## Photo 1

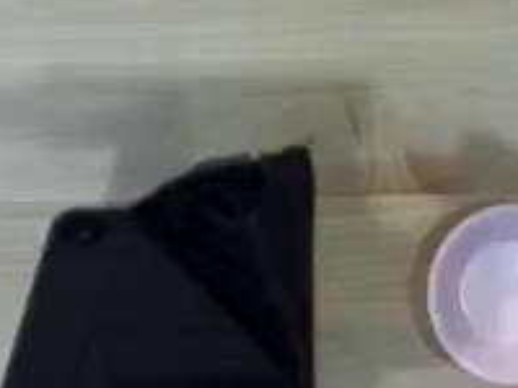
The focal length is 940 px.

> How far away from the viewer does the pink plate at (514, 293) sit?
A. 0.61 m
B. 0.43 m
B.
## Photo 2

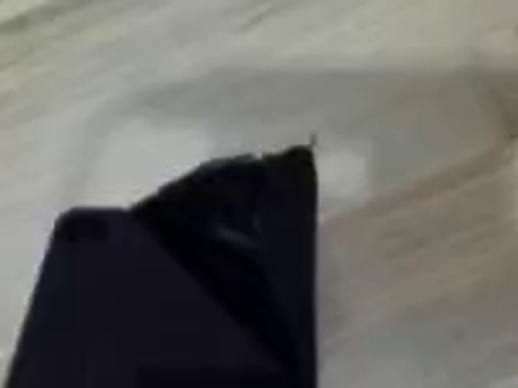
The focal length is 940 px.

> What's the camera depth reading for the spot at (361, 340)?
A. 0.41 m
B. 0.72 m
A.
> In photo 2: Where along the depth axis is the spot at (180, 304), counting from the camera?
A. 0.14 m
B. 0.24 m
A.
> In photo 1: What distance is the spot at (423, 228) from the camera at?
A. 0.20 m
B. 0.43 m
B.
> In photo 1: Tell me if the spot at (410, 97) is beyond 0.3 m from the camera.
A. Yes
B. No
A.
